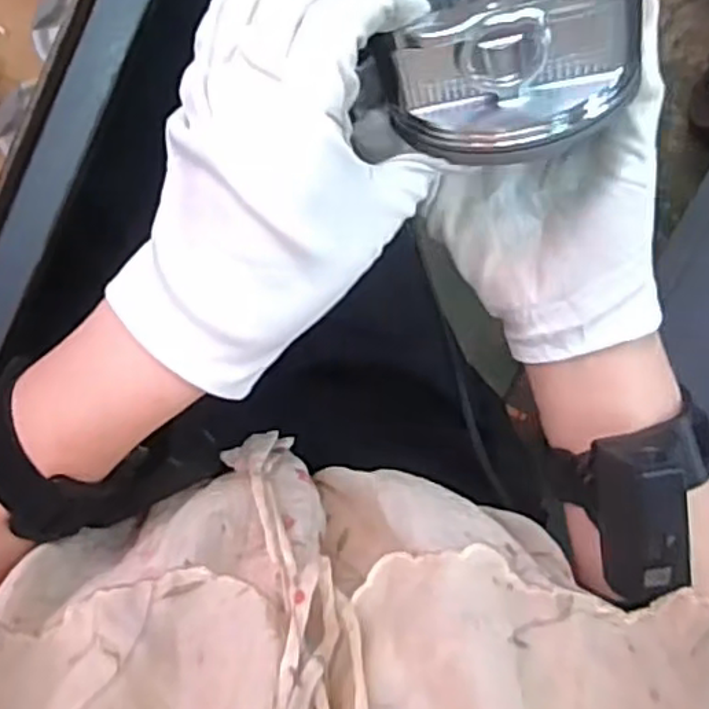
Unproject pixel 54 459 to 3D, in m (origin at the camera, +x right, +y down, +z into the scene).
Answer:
(-0.110, 0.037, 0.279)

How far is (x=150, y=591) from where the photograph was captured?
10.11 inches

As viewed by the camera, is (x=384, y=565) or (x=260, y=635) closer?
(x=260, y=635)

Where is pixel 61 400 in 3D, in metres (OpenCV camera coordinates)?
(-0.108, 0.016, 0.279)

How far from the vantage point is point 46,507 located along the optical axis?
0.296m

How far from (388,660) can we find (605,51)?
0.207m

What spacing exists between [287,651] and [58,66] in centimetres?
28.3

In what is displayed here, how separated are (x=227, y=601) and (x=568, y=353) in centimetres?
18.7

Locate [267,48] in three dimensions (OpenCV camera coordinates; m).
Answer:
(-0.029, -0.099, 0.239)

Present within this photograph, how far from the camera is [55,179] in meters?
0.369

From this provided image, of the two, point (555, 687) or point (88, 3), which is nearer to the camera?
point (555, 687)

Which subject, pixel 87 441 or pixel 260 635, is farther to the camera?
pixel 87 441

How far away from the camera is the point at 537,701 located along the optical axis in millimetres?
260

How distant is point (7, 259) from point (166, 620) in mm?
212

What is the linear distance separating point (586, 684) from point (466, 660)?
0.147 feet

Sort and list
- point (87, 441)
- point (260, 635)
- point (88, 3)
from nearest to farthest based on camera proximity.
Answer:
point (260, 635) → point (87, 441) → point (88, 3)

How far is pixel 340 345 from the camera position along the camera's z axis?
48.0 cm

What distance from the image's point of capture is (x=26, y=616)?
0.281 metres

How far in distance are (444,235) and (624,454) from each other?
0.374 ft

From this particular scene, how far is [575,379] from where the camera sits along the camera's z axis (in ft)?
1.214

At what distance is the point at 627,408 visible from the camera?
0.367m

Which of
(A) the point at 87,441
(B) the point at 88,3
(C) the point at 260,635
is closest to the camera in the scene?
(C) the point at 260,635

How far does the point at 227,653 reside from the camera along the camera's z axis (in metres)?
0.239
